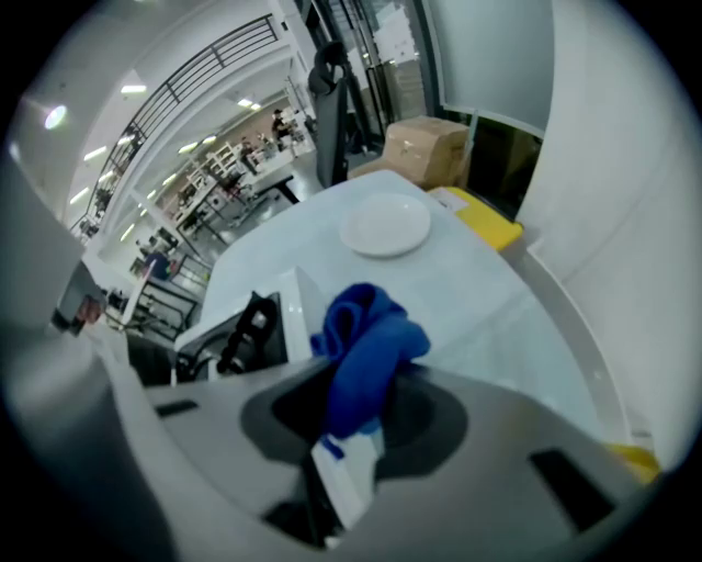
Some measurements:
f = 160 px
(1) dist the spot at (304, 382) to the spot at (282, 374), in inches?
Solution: 0.5 inches
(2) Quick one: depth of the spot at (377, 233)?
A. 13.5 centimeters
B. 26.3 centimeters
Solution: B. 26.3 centimeters
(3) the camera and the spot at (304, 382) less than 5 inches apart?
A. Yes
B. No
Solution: A. Yes
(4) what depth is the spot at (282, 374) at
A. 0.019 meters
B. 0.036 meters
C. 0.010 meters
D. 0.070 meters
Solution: D. 0.070 meters
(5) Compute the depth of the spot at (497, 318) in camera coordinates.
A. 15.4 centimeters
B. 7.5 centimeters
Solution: A. 15.4 centimeters
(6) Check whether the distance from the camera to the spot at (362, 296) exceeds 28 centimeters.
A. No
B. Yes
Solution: A. No
